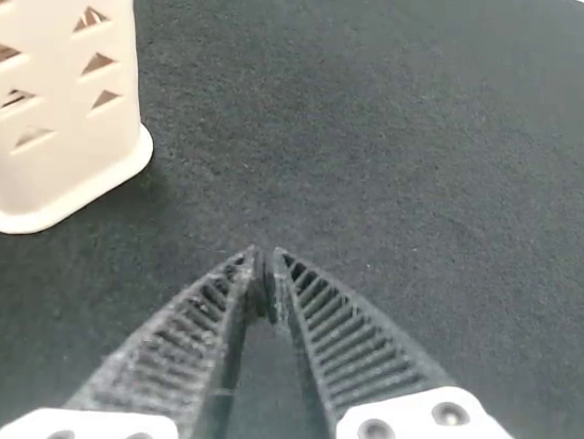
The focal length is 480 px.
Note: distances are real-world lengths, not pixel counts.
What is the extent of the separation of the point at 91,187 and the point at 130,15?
0.237 feet

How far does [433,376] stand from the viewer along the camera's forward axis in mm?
91

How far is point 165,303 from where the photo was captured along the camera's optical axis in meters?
0.18

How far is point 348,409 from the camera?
0.281 feet

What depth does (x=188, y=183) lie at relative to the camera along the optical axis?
213 millimetres

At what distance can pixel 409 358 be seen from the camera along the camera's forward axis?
95 millimetres

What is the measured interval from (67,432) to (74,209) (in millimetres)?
133

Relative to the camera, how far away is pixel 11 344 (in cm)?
16.6

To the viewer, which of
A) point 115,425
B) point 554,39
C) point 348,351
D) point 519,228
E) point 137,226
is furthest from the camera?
point 554,39

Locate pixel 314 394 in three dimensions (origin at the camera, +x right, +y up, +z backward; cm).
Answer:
(0.4, -3.4, -9.5)

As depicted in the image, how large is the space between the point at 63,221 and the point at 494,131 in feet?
0.73

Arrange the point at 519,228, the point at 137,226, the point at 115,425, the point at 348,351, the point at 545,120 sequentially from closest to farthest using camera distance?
1. the point at 115,425
2. the point at 348,351
3. the point at 137,226
4. the point at 519,228
5. the point at 545,120

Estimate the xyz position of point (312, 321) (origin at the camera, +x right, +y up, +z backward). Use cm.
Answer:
(0.5, -2.3, -10.8)

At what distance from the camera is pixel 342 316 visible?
10.9cm

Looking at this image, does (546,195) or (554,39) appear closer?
(546,195)

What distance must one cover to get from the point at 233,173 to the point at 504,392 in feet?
0.47

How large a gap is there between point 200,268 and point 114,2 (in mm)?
99

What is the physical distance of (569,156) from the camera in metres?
0.27

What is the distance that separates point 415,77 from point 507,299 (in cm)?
13.9

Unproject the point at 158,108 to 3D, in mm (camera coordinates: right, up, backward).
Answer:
(-64, 53, -231)

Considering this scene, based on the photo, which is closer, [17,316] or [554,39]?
[17,316]

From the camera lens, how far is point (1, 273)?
0.18m

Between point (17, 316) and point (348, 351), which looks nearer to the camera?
point (348, 351)
